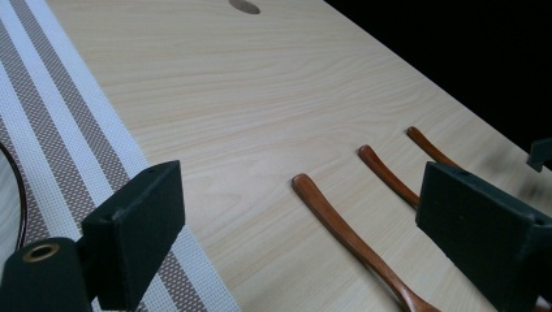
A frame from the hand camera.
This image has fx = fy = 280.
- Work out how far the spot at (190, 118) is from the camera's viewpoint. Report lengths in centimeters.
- 22.9 centimeters
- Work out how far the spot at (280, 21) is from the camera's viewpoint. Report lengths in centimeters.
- 43.4 centimeters
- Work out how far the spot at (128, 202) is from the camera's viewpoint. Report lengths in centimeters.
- 6.5 centimeters
